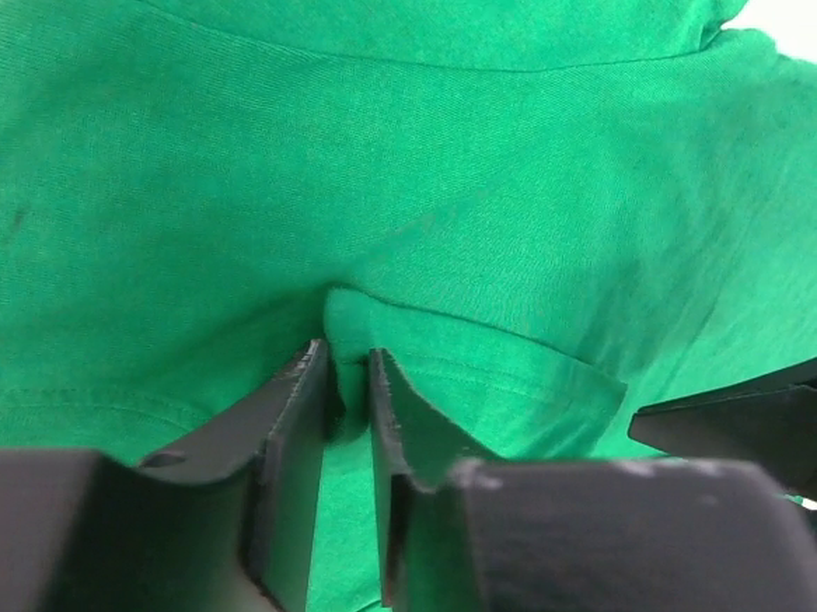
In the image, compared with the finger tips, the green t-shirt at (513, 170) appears higher.
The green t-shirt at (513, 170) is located 7.8 cm from the end effector's fingertips.
